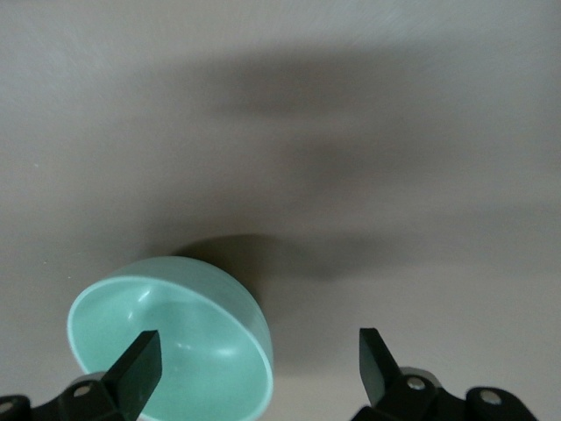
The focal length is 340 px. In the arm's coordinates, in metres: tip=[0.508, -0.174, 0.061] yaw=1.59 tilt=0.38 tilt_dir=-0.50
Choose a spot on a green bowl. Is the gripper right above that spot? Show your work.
Green bowl: pixel (216, 350)
Spot straight below the gripper: (285, 258)
Error right in the image ≈ -0.051 m
Error up in the image ≈ -0.080 m
Image right, in the arm's axes = (cos(yaw), sin(yaw)) = (cos(1.59), sin(1.59)) = (-0.019, 1.000)
Image up, in the arm's axes = (-sin(yaw), cos(yaw)) = (-1.000, -0.019)
Move = error right × image right + error up × image up = -0.051 × (-0.019, 1.000) + (-0.080) × (-1.000, -0.019) = (0.081, -0.049) m
New position = tip + move = (0.508, -0.174) + (0.081, -0.049) = (0.589, -0.223) m
Distance to move = √(0.081² + (-0.049)²) = 0.095 m
Lined up (within 0.02 m)? 0.095 ≥ 0.02, so no
